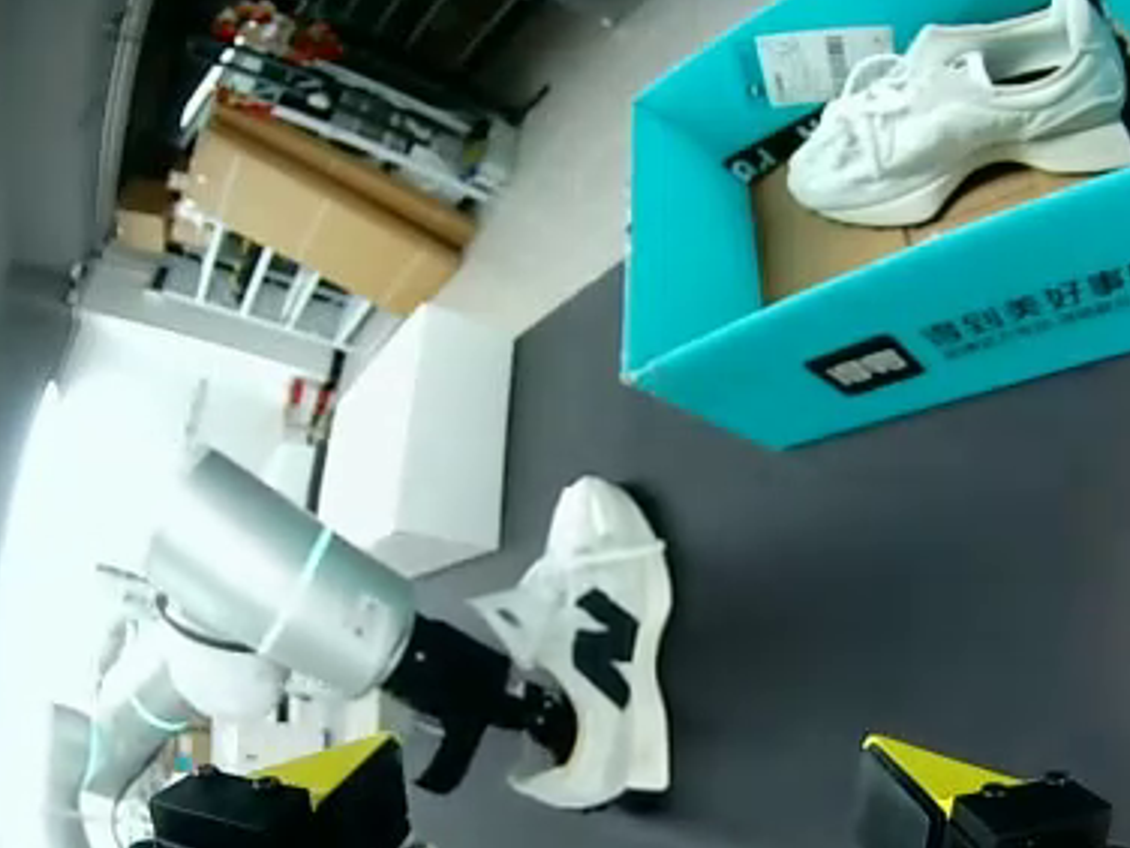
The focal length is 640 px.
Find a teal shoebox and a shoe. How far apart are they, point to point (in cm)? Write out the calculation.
Teal shoebox: pixel (975, 287), depth: about 25.7 cm
Shoe: pixel (587, 611), depth: about 49.9 cm
Gap in the image plane: about 27.0 cm
Depth gap = 49.9 - 25.7 = 24.2 cm
Total distance = sqrt(gap in the image plane^2 + depth gap^2) = sqrt(27.0^2 + 24.2^2) = 36.3 cm
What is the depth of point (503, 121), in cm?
316.9
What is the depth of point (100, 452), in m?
3.384
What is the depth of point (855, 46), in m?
0.371
